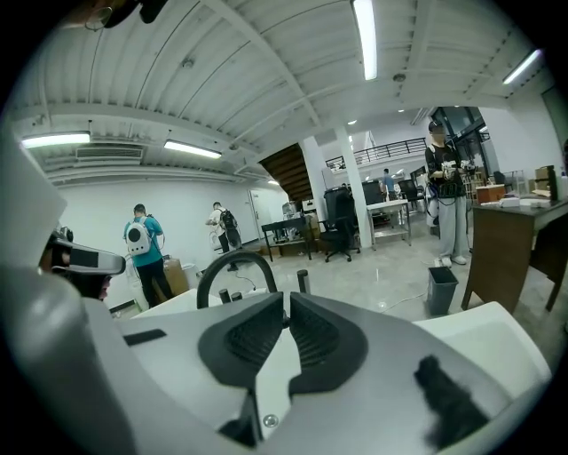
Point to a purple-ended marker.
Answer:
I can't answer that: there isn't a purple-ended marker in the photo.
At which pixel can you see a short black post, and how far away, in metres?
Answer:
(x=303, y=282), 0.34 m
